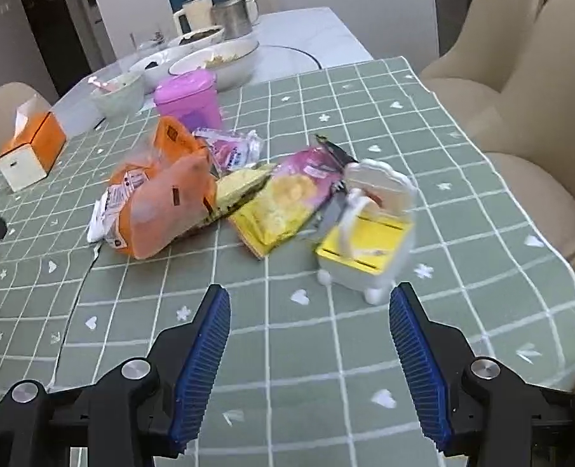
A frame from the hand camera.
**Compute the depth of the spot at (573,274) in camera coordinates. Answer in cm.**
~23.8 cm

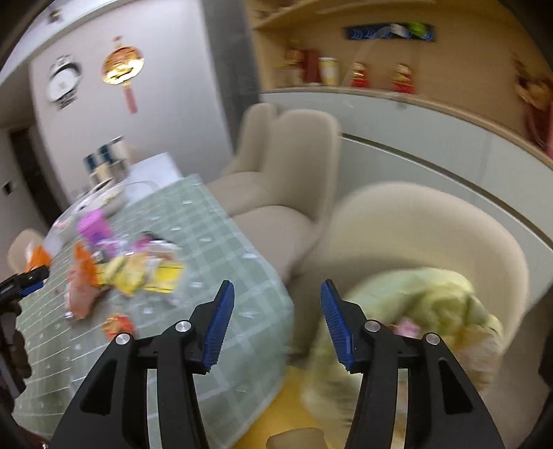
**Compute the depth of the spot at (401,175) in camera coordinates. Answer in cm.**
~66.1 cm

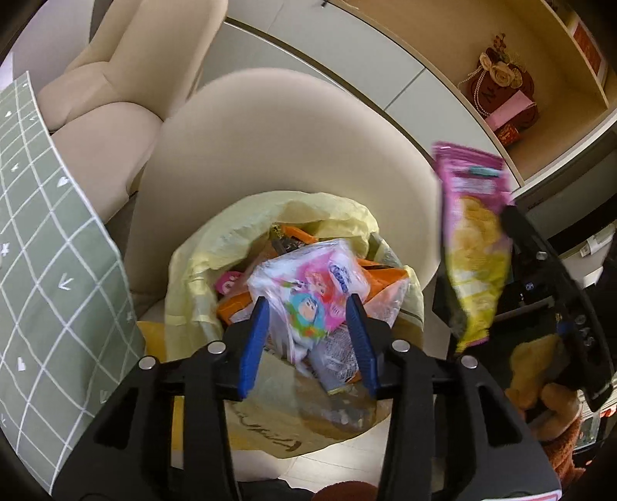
**Compute the depth of the spot at (371,407) in camera coordinates. Answer in cm.**
~13.3 cm

